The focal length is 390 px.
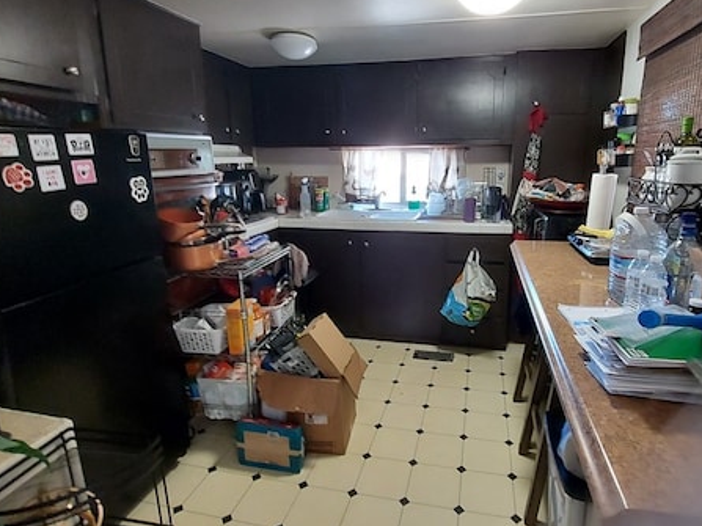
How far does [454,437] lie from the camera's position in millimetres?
1904

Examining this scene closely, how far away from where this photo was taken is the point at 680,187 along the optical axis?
112 centimetres

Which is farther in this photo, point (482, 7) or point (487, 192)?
point (487, 192)

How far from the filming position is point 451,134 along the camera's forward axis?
9.14 ft

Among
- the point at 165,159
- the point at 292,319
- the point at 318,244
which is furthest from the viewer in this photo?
the point at 318,244

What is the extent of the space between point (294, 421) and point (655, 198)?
1.75 meters

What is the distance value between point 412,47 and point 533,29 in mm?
754

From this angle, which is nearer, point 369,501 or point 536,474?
point 536,474

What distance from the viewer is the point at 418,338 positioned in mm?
2891

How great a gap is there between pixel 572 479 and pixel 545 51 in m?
2.58

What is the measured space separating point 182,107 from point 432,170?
5.83ft

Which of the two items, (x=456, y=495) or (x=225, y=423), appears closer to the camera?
(x=456, y=495)

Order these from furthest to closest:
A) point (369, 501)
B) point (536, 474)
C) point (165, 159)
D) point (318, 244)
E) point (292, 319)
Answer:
point (318, 244) > point (292, 319) > point (165, 159) > point (369, 501) > point (536, 474)

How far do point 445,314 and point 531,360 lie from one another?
60 cm

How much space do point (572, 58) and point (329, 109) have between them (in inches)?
68.3

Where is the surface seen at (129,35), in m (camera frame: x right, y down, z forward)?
(-0.94, -1.00, 1.88)

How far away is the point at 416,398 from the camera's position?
225cm

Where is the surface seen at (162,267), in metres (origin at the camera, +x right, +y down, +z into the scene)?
(-0.77, 0.02, 1.78)

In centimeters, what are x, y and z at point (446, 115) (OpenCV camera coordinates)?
(71, -106, 277)

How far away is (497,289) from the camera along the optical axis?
2599 millimetres

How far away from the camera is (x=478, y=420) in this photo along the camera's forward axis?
6.60 feet

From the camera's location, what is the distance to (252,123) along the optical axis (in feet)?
10.6

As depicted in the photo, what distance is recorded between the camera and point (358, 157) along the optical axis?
3.30 m
